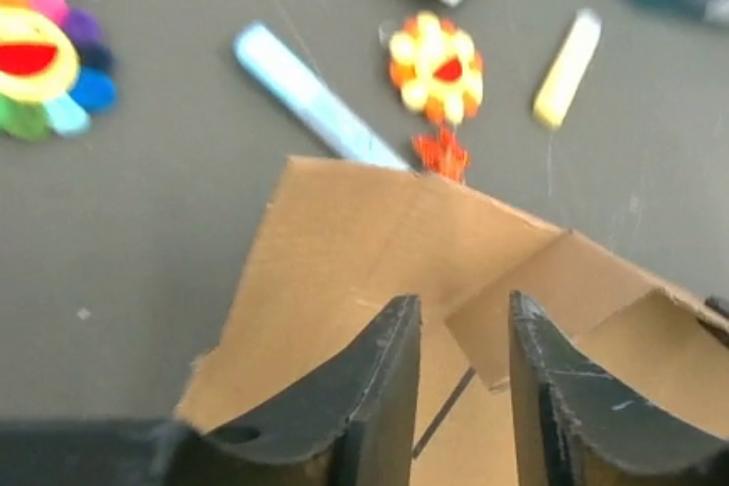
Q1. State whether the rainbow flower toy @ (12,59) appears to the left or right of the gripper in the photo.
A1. Left

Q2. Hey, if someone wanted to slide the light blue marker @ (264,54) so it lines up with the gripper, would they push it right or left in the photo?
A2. Right

